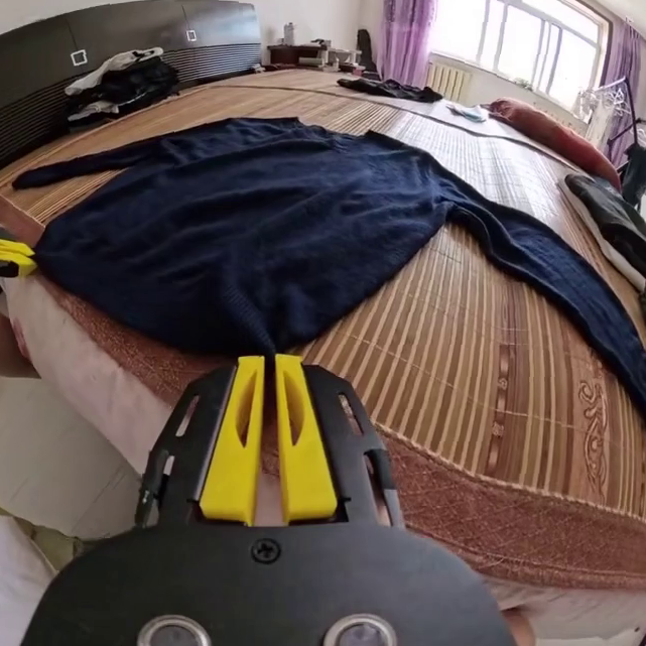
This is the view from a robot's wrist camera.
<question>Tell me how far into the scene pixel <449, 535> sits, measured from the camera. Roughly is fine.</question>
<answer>6 in.</answer>
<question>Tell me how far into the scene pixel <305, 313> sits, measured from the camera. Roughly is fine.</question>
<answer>10 in.</answer>
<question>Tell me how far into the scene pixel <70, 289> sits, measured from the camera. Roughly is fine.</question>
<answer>10 in.</answer>
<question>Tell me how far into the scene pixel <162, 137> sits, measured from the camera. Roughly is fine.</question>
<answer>20 in.</answer>
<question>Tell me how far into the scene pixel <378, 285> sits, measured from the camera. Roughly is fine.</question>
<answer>12 in.</answer>
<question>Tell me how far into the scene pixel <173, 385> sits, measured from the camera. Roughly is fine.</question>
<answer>8 in.</answer>
